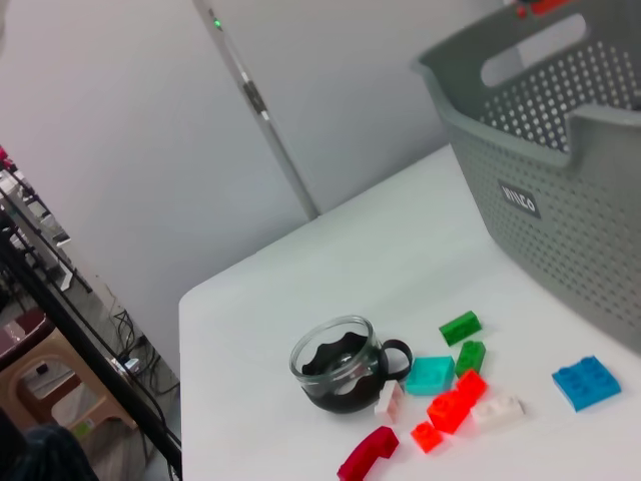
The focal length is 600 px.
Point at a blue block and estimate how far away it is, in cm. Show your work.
Pixel: (586, 383)
Endpoints: (563, 393), (609, 371)
Apparent size = √((609 − 563)² + (393 − 371)²) = 51 px
Physical size ≈ 3.2 cm
Distance = focal length × physical size ÷ apparent size = 600 × 3.2 ÷ 51 = 37.6 cm
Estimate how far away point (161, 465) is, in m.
1.765
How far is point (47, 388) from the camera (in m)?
2.333
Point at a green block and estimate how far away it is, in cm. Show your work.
Pixel: (464, 326)
Endpoints: (444, 337), (477, 319)
Apparent size = √((477 − 444)² + (337 − 319)²) = 38 px
Physical size ≈ 3.0 cm
Distance = focal length × physical size ÷ apparent size = 600 × 3.0 ÷ 38 = 47.4 cm
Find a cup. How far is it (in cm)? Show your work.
Pixel: (344, 341)
Endpoints: (306, 394), (376, 339)
Apparent size = √((376 − 306)² + (394 − 339)²) = 89 px
Physical size ≈ 7.1 cm
Distance = focal length × physical size ÷ apparent size = 600 × 7.1 ÷ 89 = 47.9 cm
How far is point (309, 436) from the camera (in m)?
0.486
